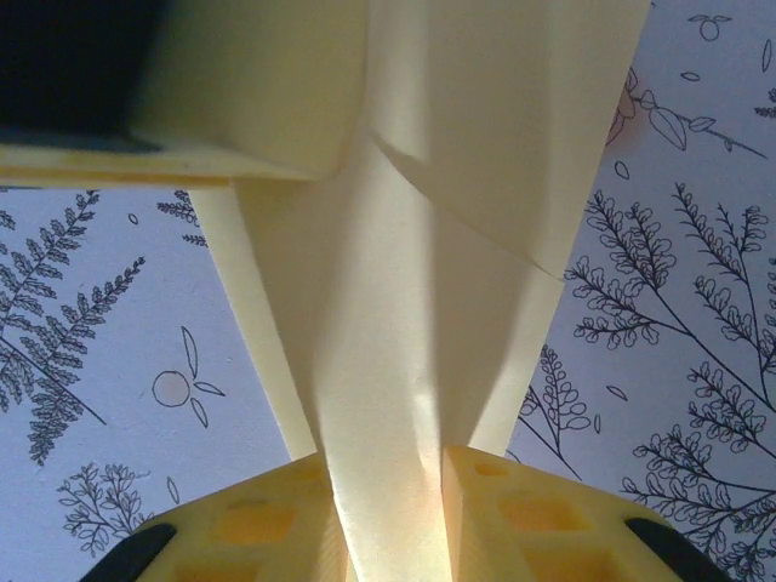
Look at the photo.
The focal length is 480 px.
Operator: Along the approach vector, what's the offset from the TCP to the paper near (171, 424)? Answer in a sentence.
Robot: Looking down the gripper's axis, the fingertips are behind the paper near (171, 424) by 1.2 centimeters.
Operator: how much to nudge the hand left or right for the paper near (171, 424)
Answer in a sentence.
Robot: I need to move sideways to line up with the paper near (171, 424), and the move is 4.9 centimeters to the left.
